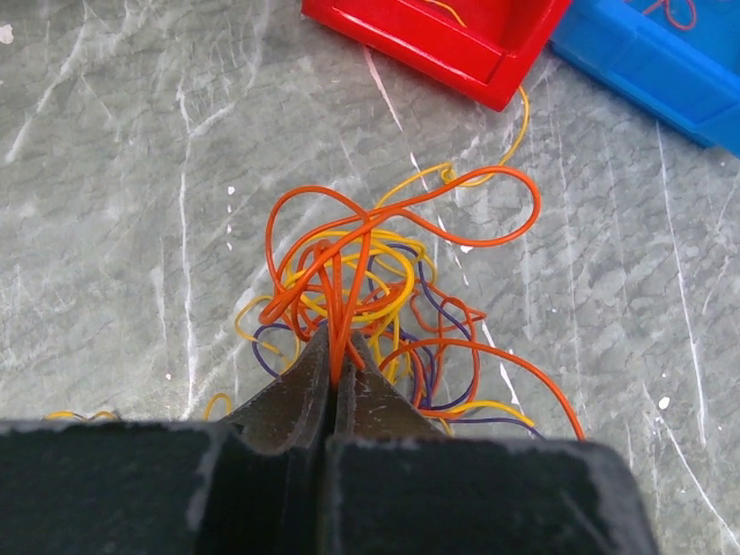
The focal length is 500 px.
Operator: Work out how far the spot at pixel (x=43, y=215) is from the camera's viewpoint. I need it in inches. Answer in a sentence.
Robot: The z-distance from the camera to the spot at pixel (x=43, y=215) is 9.0 inches.
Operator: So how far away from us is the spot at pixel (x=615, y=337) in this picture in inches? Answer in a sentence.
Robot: From the viewpoint of this photo, the spot at pixel (x=615, y=337) is 11.1 inches away.
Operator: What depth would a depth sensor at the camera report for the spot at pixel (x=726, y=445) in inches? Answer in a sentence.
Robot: Measured from the camera, the spot at pixel (x=726, y=445) is 11.1 inches away.
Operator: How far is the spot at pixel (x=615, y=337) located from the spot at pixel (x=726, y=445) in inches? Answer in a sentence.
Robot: The spot at pixel (x=726, y=445) lies at a distance from the spot at pixel (x=615, y=337) of about 3.5 inches.
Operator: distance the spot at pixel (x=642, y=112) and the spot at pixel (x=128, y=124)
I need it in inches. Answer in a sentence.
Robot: The distance separating the spot at pixel (x=642, y=112) and the spot at pixel (x=128, y=124) is roughly 12.3 inches.
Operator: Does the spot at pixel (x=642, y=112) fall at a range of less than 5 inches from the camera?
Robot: Nope
